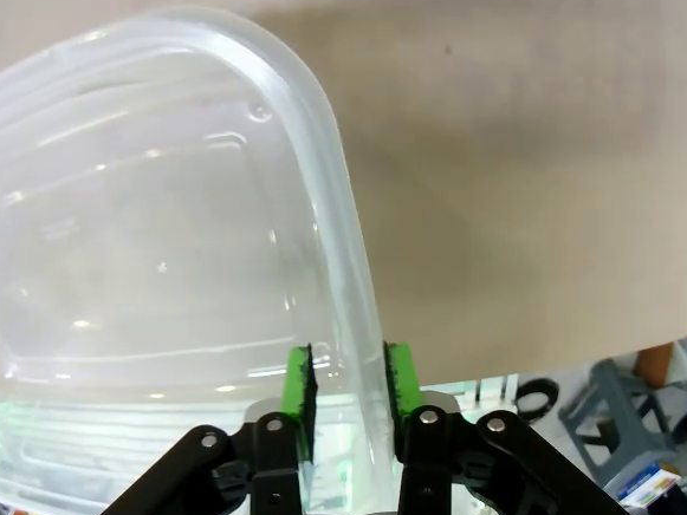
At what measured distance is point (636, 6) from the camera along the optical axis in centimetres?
13.3

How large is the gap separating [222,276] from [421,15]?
0.474 ft

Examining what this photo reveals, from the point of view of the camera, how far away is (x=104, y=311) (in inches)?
8.35

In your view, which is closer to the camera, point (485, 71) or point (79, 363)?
point (485, 71)

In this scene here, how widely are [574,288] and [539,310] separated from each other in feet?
0.07

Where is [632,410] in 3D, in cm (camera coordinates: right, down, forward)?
(101.7, 52.5, 120.1)

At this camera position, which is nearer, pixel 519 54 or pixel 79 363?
pixel 519 54

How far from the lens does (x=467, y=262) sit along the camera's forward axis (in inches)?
7.83

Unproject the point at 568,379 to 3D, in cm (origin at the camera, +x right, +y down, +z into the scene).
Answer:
(83.6, 44.6, 140.0)

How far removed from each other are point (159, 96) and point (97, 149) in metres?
0.04

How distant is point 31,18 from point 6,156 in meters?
0.07

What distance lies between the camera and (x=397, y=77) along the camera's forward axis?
0.523 feet

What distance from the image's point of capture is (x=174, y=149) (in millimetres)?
168

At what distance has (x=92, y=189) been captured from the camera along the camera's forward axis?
176 mm

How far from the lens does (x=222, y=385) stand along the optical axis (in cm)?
22.9

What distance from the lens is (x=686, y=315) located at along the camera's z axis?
0.21 metres

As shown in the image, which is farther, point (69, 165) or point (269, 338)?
point (269, 338)
